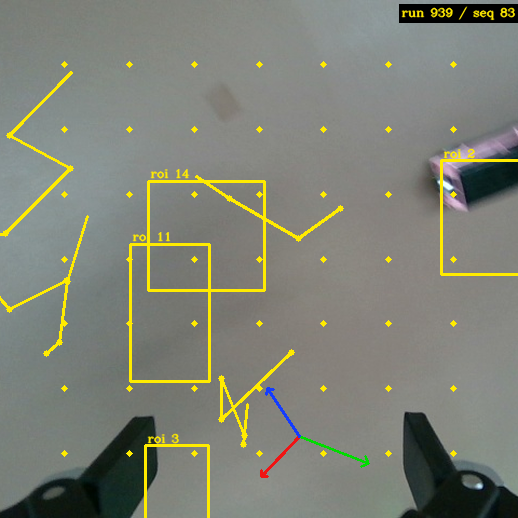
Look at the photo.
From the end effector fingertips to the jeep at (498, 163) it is 0.339 metres.
